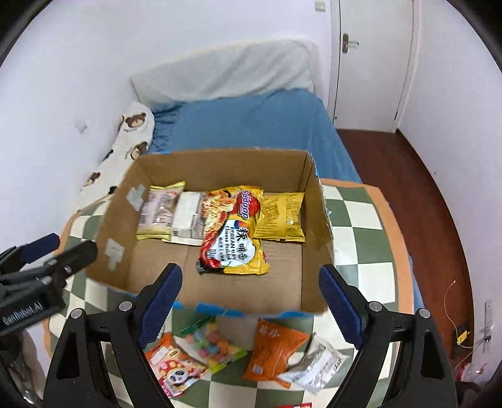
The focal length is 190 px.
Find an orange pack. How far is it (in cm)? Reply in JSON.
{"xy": [276, 343], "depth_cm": 24.2}
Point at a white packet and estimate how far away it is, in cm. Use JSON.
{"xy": [321, 362], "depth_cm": 21.4}
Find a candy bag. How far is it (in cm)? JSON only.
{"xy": [279, 210], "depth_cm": 33.3}
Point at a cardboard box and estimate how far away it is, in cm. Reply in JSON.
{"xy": [128, 264], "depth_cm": 30.9}
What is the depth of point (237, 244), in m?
0.299
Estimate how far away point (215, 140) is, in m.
1.058
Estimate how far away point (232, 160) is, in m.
0.339
